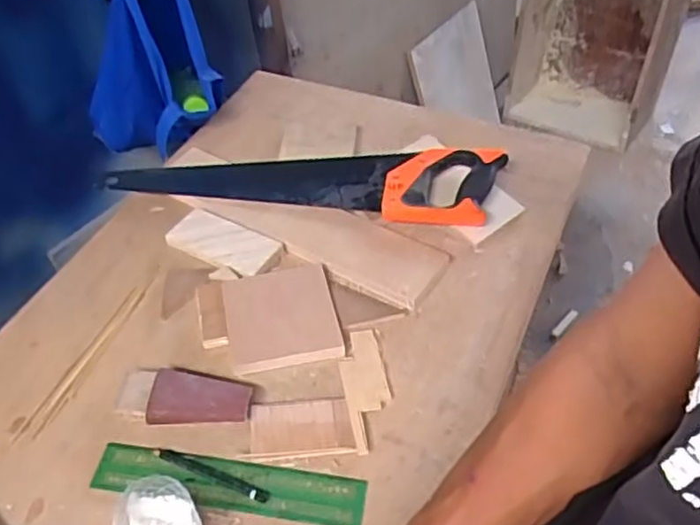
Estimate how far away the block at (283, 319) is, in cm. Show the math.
Opposite edges: (226, 329), (335, 310)
True size across the view ≈ 12.0 cm
Size in pixels = √((335 - 226)² + (329 - 310)²) = 111 px
Focal length ≈ 690 px
Depth = focal length · true size / size in pixels = 690 · 12.0 / 111 = 74.6 cm
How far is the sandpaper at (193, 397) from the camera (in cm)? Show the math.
Opposite edges: (148, 397), (253, 397)
True size across the view ≈ 10.5 cm
Size in pixels = 253 - 148 = 105 px
Depth = focal length · true size / size in pixels = 690 · 10.5 / 105 = 69.0 cm
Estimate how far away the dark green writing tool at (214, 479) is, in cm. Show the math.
Opposite edges: (157, 450), (268, 499)
True size across the view ≈ 11.2 cm
Size in pixels = √((268 - 157)² + (499 - 450)²) = 121 px
Depth = focal length · true size / size in pixels = 690 · 11.2 / 121 = 63.9 cm
